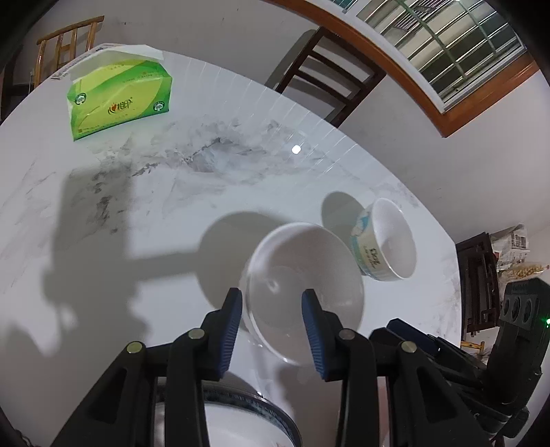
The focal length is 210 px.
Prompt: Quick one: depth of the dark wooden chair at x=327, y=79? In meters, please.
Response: The depth is 0.70 meters.

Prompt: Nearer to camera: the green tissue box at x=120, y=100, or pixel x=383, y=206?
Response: The green tissue box at x=120, y=100 is the nearer one.

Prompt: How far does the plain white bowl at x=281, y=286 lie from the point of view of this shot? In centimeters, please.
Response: Close to 21 centimeters.

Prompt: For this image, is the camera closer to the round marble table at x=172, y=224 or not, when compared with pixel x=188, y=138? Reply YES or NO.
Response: YES

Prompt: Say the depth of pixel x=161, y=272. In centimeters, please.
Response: That's 17 centimeters.

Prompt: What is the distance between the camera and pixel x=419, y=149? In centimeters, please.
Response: The depth is 89 centimeters.

